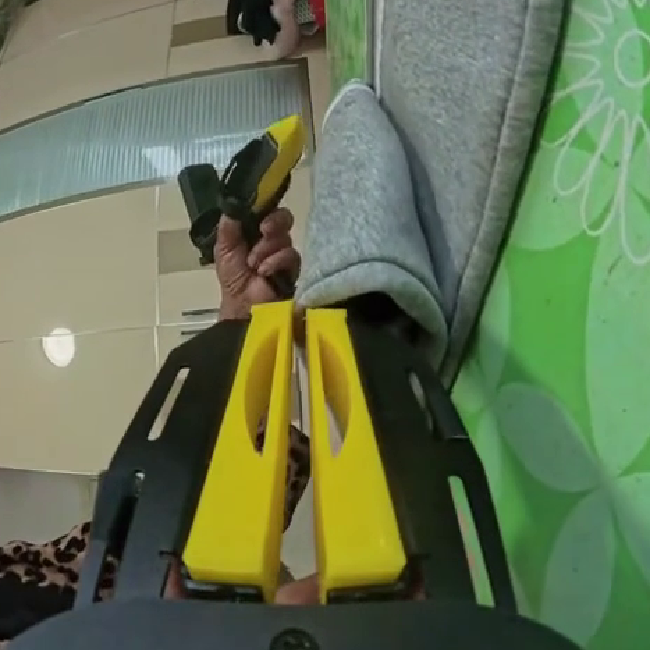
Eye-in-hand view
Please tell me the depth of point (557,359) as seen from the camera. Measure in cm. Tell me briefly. The depth is 11.4 cm.
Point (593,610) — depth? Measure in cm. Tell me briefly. Maybe 7.8 cm.
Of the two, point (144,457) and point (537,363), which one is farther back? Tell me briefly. Point (537,363) is further away.
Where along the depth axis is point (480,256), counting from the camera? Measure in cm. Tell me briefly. Somewhere near 15.3 cm.
